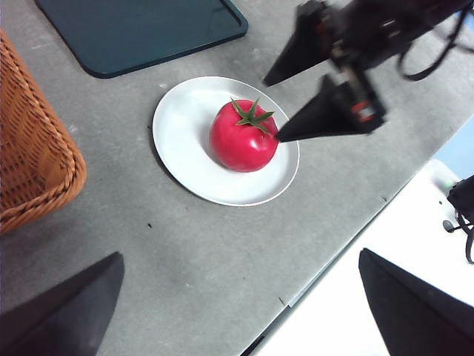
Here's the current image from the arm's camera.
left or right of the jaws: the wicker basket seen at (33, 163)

left

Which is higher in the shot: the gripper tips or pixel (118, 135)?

pixel (118, 135)

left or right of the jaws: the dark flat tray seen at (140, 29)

left

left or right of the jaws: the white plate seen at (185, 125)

left

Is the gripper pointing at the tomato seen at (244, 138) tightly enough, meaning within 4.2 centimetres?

yes

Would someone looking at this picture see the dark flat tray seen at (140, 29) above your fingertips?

yes

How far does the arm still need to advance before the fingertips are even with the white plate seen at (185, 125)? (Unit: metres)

0.307 metres

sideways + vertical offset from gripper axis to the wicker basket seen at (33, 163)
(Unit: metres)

0.198 metres left / 0.028 metres down

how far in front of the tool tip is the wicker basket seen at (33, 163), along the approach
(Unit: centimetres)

19.9 centimetres

